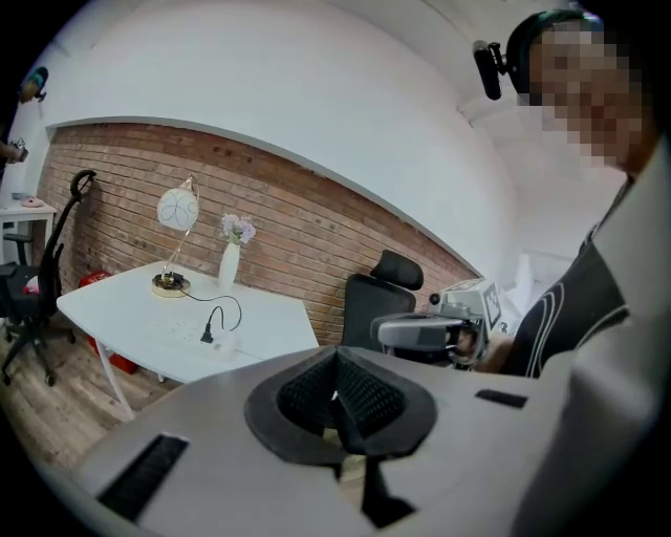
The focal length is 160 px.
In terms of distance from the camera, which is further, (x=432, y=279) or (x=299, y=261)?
(x=432, y=279)

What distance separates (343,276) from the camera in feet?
3.148

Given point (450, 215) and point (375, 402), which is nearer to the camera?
point (375, 402)

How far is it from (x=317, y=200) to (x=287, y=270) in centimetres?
40.9

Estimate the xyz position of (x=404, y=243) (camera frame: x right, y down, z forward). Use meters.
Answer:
(0.488, -0.176, 1.074)

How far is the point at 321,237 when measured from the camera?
0.867 metres

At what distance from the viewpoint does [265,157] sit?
680 millimetres

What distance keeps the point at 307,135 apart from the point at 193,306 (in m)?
0.840

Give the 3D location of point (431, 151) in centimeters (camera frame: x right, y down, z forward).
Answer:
(65.4, -80.2, 84.3)

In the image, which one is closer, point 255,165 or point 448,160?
point 255,165

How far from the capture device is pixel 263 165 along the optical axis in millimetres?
685

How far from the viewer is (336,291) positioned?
3.159ft

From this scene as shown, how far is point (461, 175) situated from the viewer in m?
0.986

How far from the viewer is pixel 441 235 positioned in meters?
1.016

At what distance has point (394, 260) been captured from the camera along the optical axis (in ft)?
2.813

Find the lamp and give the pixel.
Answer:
[177,210]

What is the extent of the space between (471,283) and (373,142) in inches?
34.35

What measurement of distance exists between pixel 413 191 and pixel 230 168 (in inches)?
40.55
